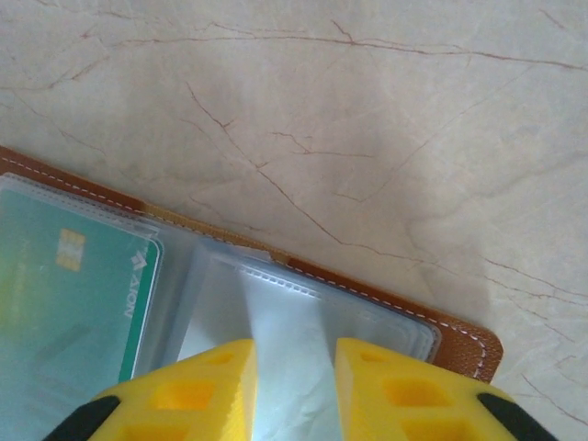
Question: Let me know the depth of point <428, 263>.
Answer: about 0.09 m

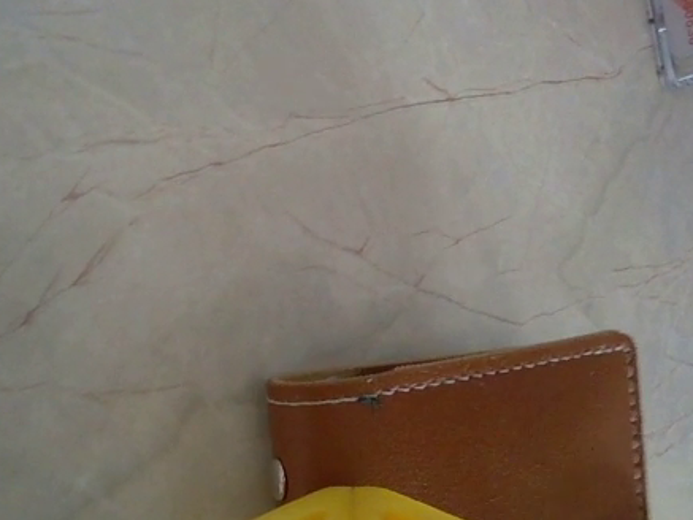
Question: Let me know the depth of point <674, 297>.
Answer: about 0.17 m

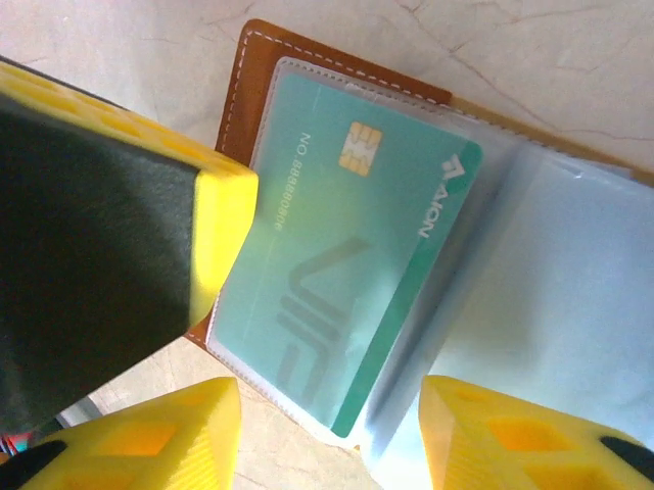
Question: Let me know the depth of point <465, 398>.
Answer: about 0.08 m

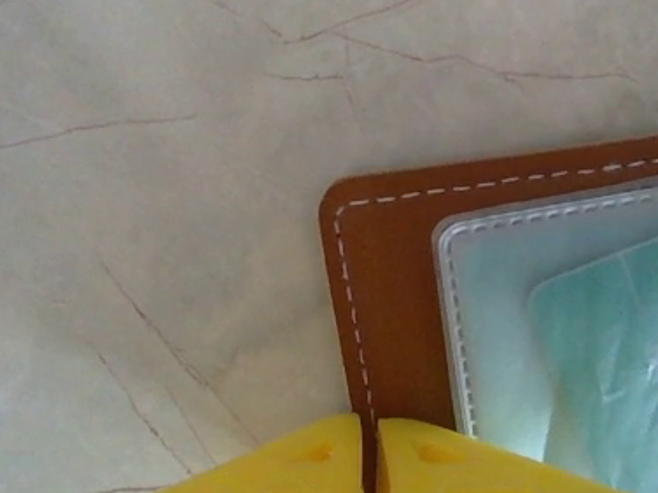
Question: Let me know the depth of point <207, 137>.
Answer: about 0.08 m

